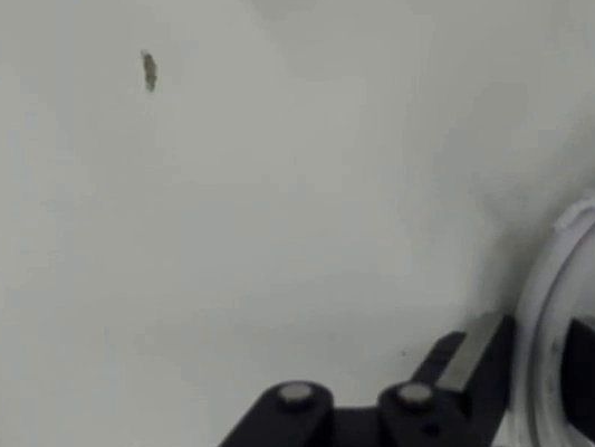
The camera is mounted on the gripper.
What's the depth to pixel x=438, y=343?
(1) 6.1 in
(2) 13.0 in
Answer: 1
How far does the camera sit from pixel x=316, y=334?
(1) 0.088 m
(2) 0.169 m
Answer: 2
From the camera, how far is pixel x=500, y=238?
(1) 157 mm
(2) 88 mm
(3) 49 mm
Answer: 1
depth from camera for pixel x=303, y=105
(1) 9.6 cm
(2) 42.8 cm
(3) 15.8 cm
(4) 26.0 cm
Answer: 3
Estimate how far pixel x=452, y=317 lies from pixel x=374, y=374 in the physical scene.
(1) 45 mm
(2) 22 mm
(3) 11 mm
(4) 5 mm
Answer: 2
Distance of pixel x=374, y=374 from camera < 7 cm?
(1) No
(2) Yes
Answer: 1
